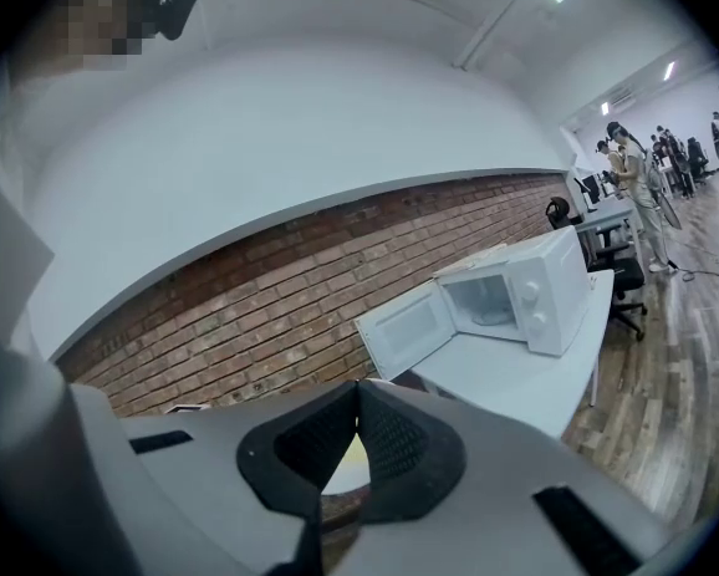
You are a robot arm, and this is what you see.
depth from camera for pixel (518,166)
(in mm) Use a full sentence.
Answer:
The camera is separated from pixel (518,166) by 1019mm.
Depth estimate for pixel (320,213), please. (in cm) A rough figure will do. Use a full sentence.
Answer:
The distance between the lens and pixel (320,213) is 75cm.
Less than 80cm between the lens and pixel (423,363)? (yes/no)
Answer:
Yes.
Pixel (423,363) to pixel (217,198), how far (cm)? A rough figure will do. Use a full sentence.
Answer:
Going straight from pixel (423,363) to pixel (217,198) covers 92cm.
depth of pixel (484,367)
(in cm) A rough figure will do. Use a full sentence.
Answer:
The z-distance from the camera to pixel (484,367) is 43cm.
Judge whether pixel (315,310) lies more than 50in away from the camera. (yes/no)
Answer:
No.
